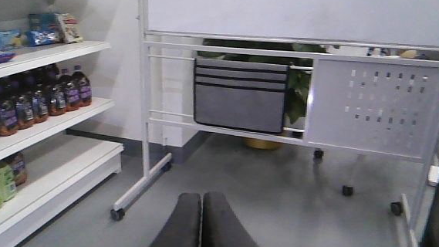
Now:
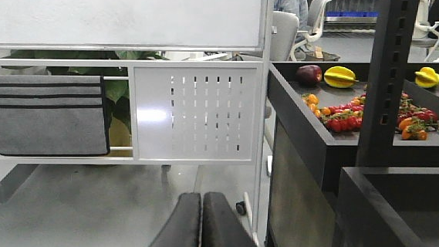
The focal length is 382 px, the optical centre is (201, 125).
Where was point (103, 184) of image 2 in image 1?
[260, 164]
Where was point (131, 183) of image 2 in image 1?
[285, 168]
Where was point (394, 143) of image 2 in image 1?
out of view
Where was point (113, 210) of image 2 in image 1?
[269, 187]
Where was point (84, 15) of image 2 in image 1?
[284, 12]
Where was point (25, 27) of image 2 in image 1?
[234, 20]
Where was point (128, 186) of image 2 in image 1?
[282, 170]
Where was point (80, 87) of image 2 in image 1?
[269, 73]
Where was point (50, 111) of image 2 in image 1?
[241, 91]
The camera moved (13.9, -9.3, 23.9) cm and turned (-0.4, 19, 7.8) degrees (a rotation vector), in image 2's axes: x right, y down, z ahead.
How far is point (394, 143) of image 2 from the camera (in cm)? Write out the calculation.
Match in image 1: out of view, so can't triangulate
Depth ~ 73.0 cm
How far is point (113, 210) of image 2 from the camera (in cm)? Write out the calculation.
Match in image 1: (269, 187)
Lens distortion: small
With the camera's turn undone = (269, 187) rotated by (0.4, -19, -7.8) degrees = (149, 183)
Parallax in x = 149 - 113 = 36 px
Pixels from centre = 149 - 201 = -52 px
Depth = (focal length * move right - pixels from centre * move ahead) / parallax = (382 * 13.9 - (-52) * 23.9) / 36 = (5309.8 - (-1242.8)) / 36 = 6552.6 / 36 = 182.0 cm
